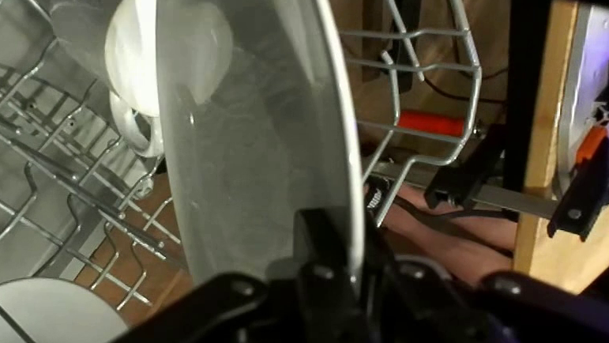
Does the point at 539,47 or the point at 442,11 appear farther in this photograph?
the point at 442,11

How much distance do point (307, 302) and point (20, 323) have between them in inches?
10.96

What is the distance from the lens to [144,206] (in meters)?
0.475

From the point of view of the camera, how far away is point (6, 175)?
37.2cm

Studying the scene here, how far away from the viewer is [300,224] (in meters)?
0.164

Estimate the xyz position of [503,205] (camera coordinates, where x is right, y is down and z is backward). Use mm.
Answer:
(175, 31, -542)

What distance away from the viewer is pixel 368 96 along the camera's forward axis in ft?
5.268

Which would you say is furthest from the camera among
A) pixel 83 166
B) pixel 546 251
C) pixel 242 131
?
pixel 546 251

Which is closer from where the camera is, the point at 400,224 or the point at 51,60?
the point at 51,60

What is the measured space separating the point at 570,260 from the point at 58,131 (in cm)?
51.2

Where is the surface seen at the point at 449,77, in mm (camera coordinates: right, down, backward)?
(437, -288, -1857)

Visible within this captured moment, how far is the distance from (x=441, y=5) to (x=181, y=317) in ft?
5.788

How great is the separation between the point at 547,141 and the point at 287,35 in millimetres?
405

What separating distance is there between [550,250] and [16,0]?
19.72 inches

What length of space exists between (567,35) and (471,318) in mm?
433

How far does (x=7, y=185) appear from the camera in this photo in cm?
37.6

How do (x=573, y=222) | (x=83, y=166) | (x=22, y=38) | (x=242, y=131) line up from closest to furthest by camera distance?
(x=242, y=131)
(x=22, y=38)
(x=83, y=166)
(x=573, y=222)

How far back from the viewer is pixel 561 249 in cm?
59.4

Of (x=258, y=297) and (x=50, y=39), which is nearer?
(x=258, y=297)

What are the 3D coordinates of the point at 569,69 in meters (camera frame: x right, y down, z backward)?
(0.207, -0.080, -0.492)

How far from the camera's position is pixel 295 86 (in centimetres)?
17.0

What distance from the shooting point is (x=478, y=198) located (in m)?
0.557

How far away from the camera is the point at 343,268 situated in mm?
140
